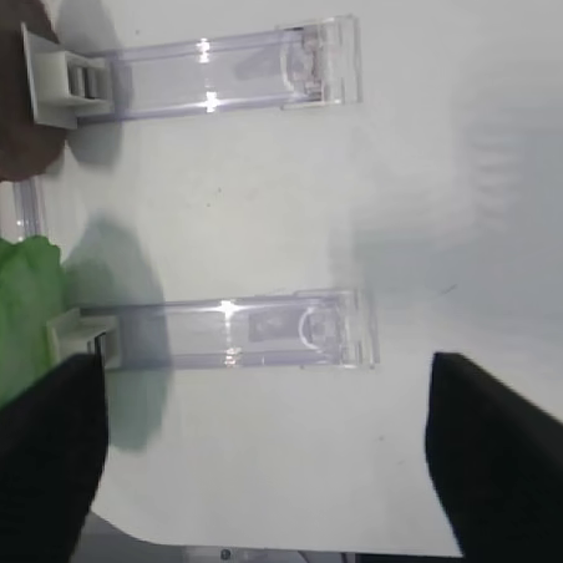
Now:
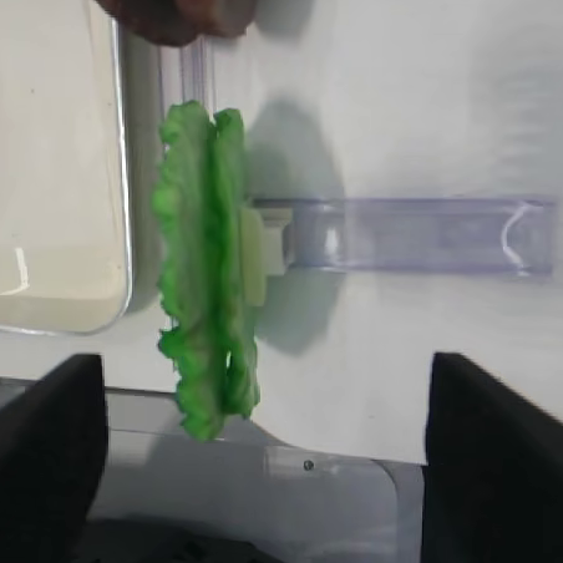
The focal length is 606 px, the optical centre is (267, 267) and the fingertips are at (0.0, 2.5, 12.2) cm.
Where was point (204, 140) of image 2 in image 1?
out of view
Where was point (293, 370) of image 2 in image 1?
[135, 466]
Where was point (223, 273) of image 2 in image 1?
out of view
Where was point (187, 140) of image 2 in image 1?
out of view
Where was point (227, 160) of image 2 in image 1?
[10, 287]
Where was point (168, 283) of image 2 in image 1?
out of view
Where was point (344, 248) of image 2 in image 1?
[167, 348]
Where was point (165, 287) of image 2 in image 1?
out of view
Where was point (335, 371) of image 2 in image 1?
[174, 465]
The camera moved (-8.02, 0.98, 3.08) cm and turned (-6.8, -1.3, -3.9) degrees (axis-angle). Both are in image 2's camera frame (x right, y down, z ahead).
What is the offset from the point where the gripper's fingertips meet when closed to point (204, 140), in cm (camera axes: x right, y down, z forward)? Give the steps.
In image 1: out of view, so can't triangulate
Depth ≈ 20.2 cm
Right of the camera = (x − centre x) × depth / focal length = (204 − 267) × 20.2 / 606 = -2.1 cm
Down from the camera = (y − centre y) × depth / focal length = (140 − 267) × 20.2 / 606 = -4.2 cm
Offset = (right, down, depth) − fingertips = (-2.1, -4.2, 20.2) − (0.0, 2.5, 12.2) = (-2.1, -6.7, 8.0) cm
Is that point where the fingertips would close? no
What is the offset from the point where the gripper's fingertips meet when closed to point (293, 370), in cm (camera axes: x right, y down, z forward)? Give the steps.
In image 1: (135, 466)
Lens distortion: small
Without the rotation = (135, 466) rotated by (6.8, 1.3, 3.9) degrees = (143, 380)
Disparity in x = 143 − 293 = -150 px
Pixels from centre = 143 − 267 = -124 px
Depth = (focal length × move right − pixels from centre × move ahead) / disparity = (606 × (-8.02) − (-124) × 3.08) / (-150) = (-4860.12 − (-381.92)) / (-150) = -4478.2 / (-150) = 29.9 cm
Right of the camera = (x − centre x) × depth / focal length = (293 − 267) × 29.9 / 606 = 1.3 cm
Down from the camera = (y − centre y) × depth / focal length = (370 − 267) × 29.9 / 606 = 5.1 cm
Offset = (right, down, depth) − fingertips = (1.3, 5.1, 29.9) − (0.0, 2.5, 12.2) = (1.3, 2.6, 17.7) cm
Is that point where the fingertips would close? no
